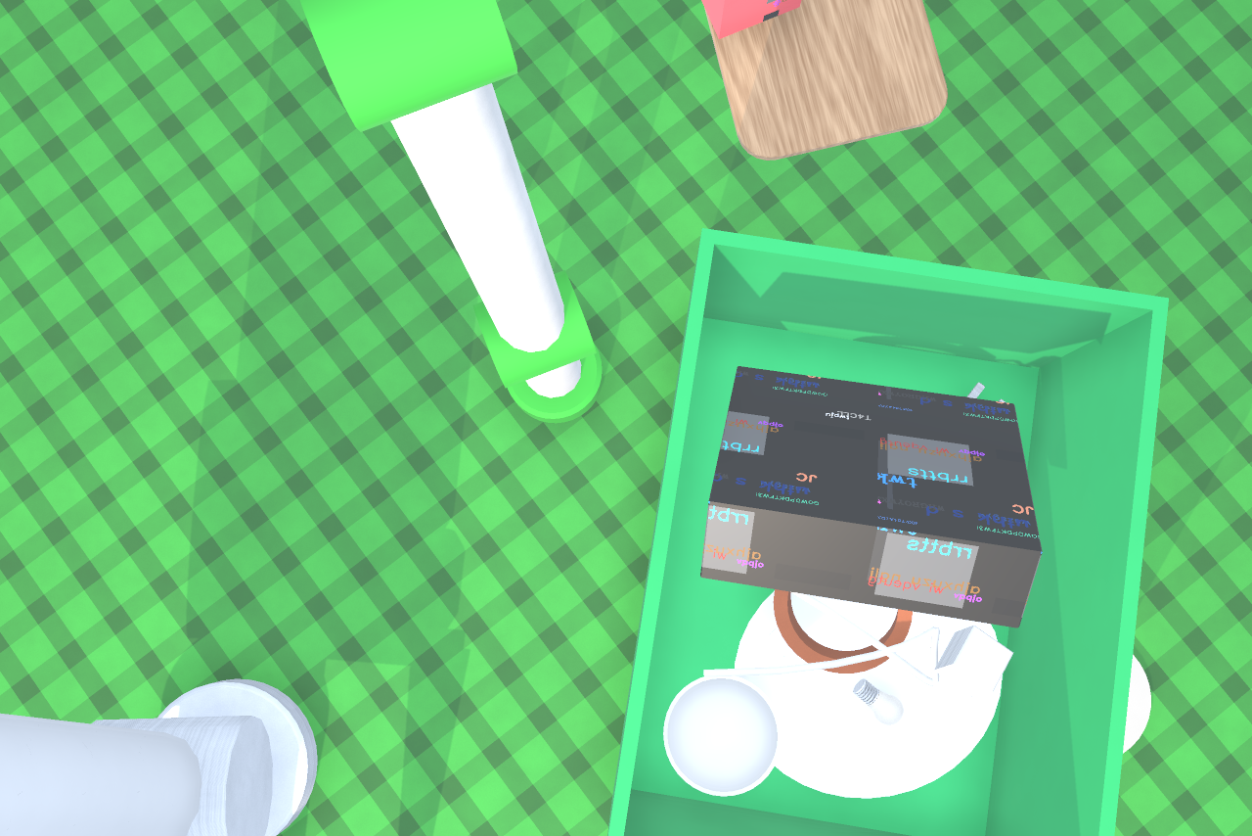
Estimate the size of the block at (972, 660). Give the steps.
Real size: about 3.7 cm
Endpoints: (949, 644), (998, 679)
Size in the image = sqrt((998 - 949)^2 + (679 - 644)^2) = 60 px
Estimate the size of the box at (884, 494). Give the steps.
Real size: about 19.2 cm
Endpoints: (716, 468), (1035, 519)
Size in the image = sqrt((1035 - 716)^2 + (519 - 468)^2) = 323 px
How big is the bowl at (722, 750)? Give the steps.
Real size: about 8.4 cm
Endpoints: (722, 676), (722, 795)
Size in the image = 795 - 676 = 119 px
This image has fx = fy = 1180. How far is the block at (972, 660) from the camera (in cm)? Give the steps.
Distance = focal length * real size / size in the image = 1180 * 3.7 / 60 = 72.8 cm
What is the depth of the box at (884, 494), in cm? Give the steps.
Distance = focal length * real size / size in the image = 1180 * 19.2 / 323 = 70.1 cm
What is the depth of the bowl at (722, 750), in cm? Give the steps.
Distance = focal length * real size / size in the image = 1180 * 8.4 / 119 = 83.3 cm
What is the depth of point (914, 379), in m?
0.965
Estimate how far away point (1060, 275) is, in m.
0.978
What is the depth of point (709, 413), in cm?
96.4
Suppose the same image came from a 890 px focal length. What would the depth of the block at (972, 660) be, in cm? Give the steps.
Distance = focal length * real size / size in the image = 890 * 3.7 / 60 = 54.9 cm
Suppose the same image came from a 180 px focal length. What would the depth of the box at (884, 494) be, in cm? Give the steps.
Distance = focal length * real size / size in the image = 180 * 19.2 / 323 = 10.7 cm
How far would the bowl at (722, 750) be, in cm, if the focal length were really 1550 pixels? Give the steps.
Distance = focal length * real size / size in the image = 1550 * 8.4 / 119 = 109.4 cm
